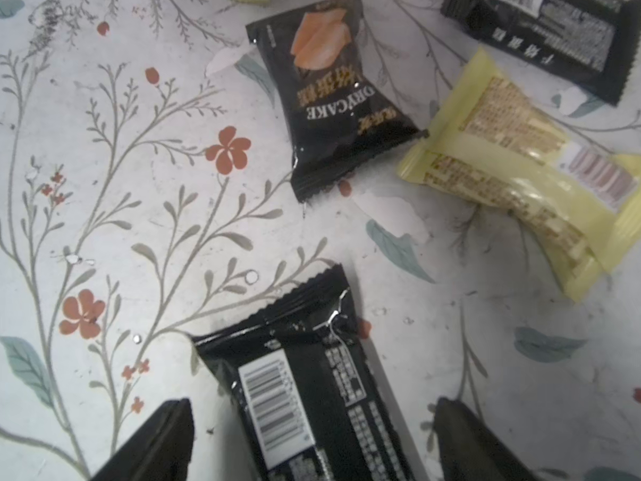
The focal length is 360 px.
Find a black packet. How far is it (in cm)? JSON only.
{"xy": [346, 123], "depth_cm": 13.7}
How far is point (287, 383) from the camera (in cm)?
11.5
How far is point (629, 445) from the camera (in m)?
0.118
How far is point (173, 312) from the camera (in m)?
0.128
